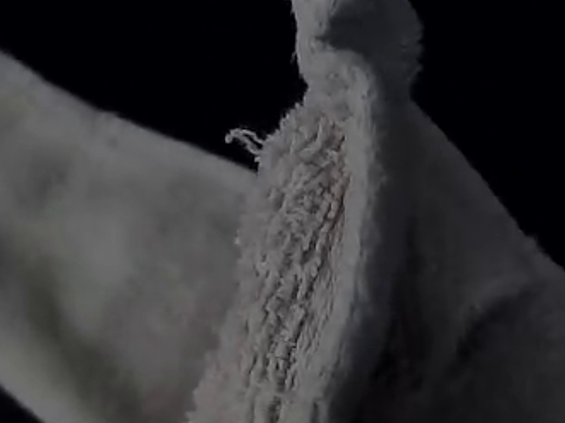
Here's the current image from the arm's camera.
i need the depth for the spot at pixel 7,261
Report lengths in millimetres.
Answer: 294
i need the depth for the spot at pixel 195,174
Report lengths in millimetres.
Answer: 288
i need the depth for the spot at pixel 123,205
Report lengths in millimetres.
Answer: 293
i need the depth for the spot at pixel 161,333
Report lengths in millimetres.
Answer: 269
i need the depth for the spot at pixel 174,207
Report lengths in millimetres.
Answer: 285
i need the depth for the spot at pixel 140,215
Report lengths in millimetres.
Answer: 289
